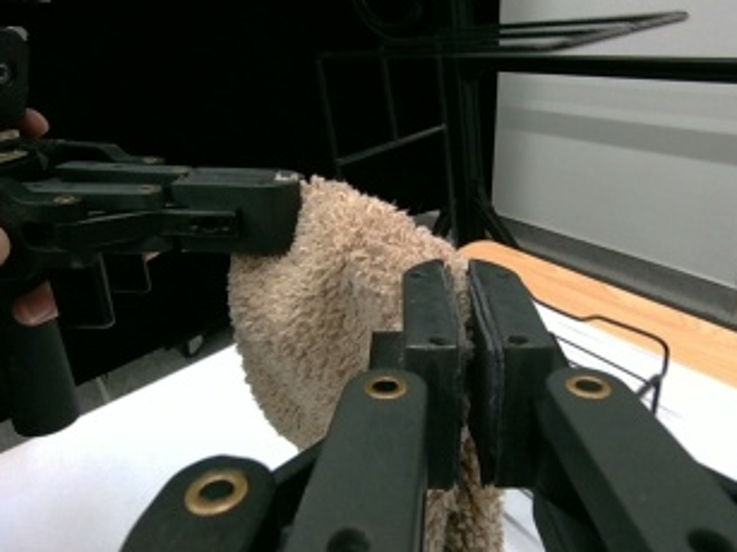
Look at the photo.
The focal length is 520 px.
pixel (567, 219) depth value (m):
1.68
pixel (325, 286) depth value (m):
0.17
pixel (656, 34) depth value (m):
1.21
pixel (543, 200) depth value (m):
1.72
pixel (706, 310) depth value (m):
1.36
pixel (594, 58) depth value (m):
1.08
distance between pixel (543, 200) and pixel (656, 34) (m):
0.62
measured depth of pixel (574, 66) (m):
1.13
